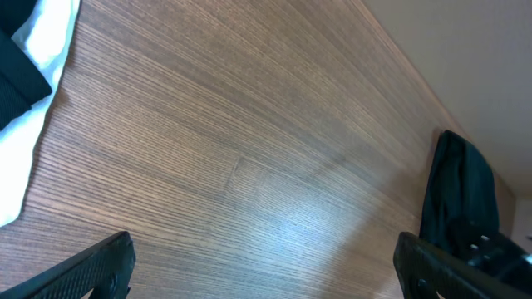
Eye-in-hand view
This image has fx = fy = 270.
Input: Suppose you drive the end effector forward by 6 inches. Would you still come up short of the dark cloth at (25, 87)? Write 1 for yes and 0 for no.
Output: 0
Input: You're trying to reach the dark cloth at (25, 87). Move left or right?
Output: left
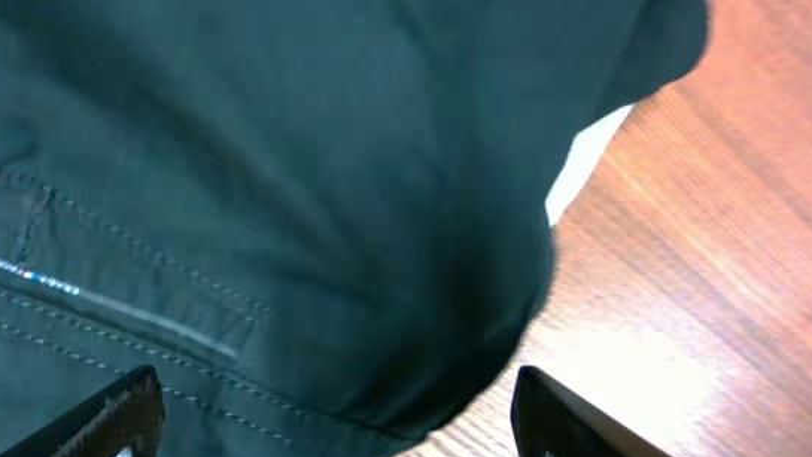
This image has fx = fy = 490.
Input: Suppose you drive the end effector forward by 1.9 inches. Would you still come up short of the dark cloth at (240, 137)? Write 1 for yes and 0 for no.
Output: 1
Input: You're trying to reach the dark cloth. Move left or right?
Output: left
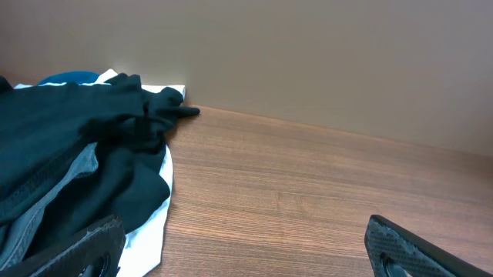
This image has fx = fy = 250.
Input: Suppose you drive the end effector forward by 1.4 inches. Would you still come up short of the cloth at (25, 225)? Write 1 for yes and 0 for no.
Output: 1
Input: You're trying to reach the cloth at (25, 225). Move left or right?
Output: left
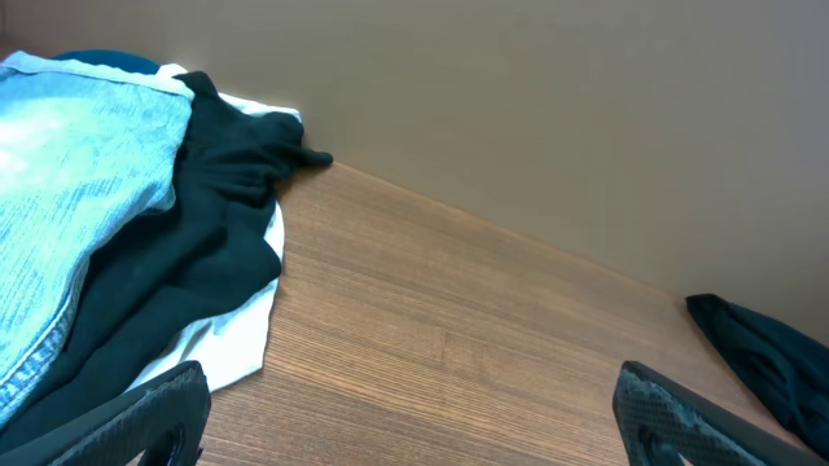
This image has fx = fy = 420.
Input: Suppose you drive the end effector forward by 20 inches. Would you still come up short of the dark cloth at (188, 259)? Write 1 for yes and 0 for no.
Output: 0
Input: You're trying to reach the dark cloth at (188, 259). Move left or right?
Output: left
